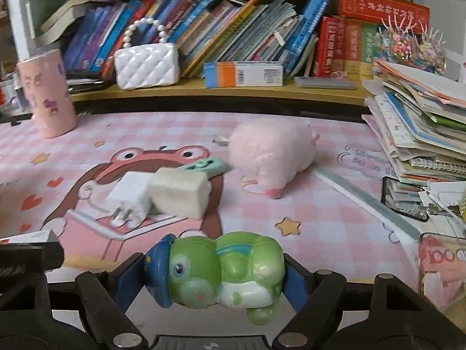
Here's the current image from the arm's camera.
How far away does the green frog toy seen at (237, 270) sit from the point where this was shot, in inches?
4.8 inches

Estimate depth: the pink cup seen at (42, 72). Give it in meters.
0.408 meters

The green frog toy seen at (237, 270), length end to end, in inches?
2.5 inches

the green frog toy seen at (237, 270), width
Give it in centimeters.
3.4 centimeters

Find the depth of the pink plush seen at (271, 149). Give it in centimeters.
27.7 centimeters

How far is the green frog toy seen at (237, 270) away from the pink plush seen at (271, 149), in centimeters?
18.0 centimeters

